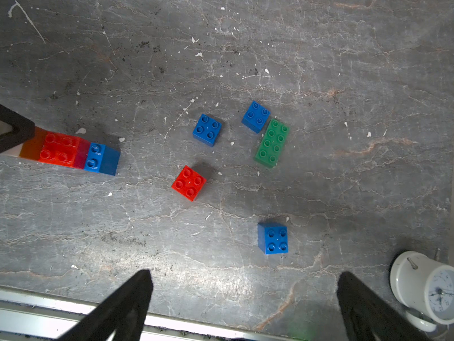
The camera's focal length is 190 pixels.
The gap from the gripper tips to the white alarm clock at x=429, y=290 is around 32.8 cm.
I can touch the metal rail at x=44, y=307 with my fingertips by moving 24.9 cm to the left, 15.6 cm down and 7.5 cm forward.
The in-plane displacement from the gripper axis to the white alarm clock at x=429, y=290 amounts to 25.6 cm to the right and 17.3 cm down.
